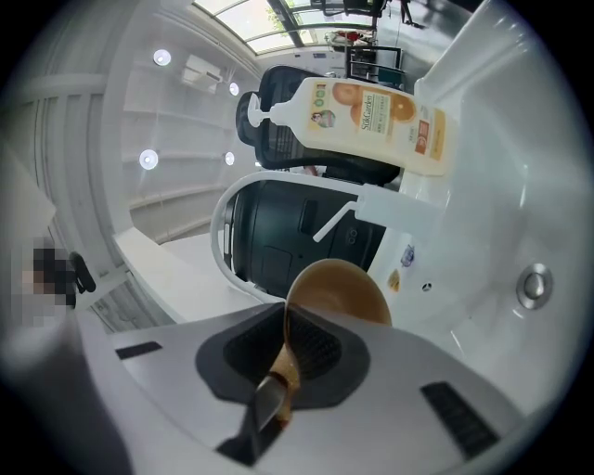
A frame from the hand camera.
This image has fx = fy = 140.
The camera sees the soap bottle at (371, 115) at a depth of 120 millimeters.
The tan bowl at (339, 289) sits 139 millimeters from the camera.
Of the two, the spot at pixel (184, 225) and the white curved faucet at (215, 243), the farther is the spot at pixel (184, 225).
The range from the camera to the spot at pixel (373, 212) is 183 millimeters.
